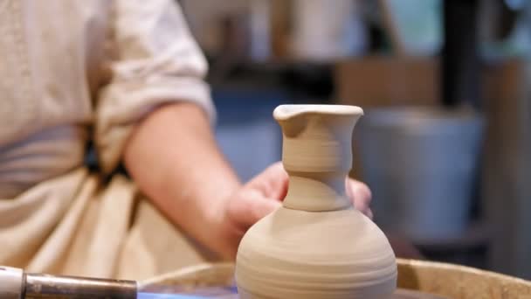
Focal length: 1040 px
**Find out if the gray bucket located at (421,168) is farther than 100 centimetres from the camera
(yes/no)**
Yes

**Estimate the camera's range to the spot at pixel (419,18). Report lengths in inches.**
107.9 inches

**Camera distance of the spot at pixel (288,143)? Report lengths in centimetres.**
75.7 centimetres

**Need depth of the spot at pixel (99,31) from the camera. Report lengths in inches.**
44.6 inches

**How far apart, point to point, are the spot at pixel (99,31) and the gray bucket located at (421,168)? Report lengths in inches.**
44.6 inches

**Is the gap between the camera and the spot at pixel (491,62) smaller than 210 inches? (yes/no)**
Yes

